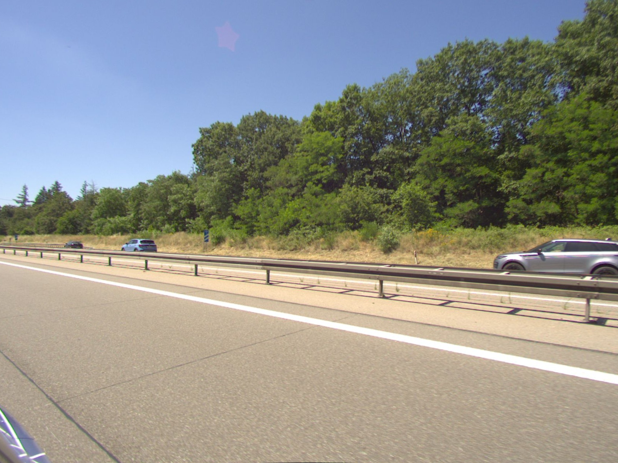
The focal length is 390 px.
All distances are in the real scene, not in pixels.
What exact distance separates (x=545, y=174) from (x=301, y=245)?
2403 centimetres

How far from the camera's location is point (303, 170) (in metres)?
50.1

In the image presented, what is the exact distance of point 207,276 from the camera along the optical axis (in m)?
14.1

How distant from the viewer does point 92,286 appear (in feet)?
38.0

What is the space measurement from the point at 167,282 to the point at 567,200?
37.6 meters

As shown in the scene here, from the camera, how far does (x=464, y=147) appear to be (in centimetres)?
3864

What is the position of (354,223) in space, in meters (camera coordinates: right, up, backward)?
(4.64, 0.77, -39.28)

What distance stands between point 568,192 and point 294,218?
82.4ft

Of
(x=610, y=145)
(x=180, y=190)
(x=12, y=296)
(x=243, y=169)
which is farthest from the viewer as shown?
(x=180, y=190)

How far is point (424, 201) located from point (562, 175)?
11.3 meters

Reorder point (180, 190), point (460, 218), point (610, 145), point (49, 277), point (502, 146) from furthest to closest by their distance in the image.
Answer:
1. point (180, 190)
2. point (502, 146)
3. point (460, 218)
4. point (610, 145)
5. point (49, 277)

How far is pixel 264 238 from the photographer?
44580mm

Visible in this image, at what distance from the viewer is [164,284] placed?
38.5ft

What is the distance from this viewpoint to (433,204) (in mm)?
35071

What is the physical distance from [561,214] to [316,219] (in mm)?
22643

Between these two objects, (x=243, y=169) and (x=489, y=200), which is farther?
(x=243, y=169)

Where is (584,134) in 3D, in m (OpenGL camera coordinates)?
(21.90, 7.53, -30.44)

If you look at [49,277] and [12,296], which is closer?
[12,296]

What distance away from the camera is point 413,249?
101 ft

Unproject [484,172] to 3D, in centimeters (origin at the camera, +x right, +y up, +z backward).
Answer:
(1717, 567, -3763)

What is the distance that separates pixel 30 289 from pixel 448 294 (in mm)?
11554

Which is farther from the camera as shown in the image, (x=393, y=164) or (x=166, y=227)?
(x=166, y=227)

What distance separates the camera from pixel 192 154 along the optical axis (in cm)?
7450
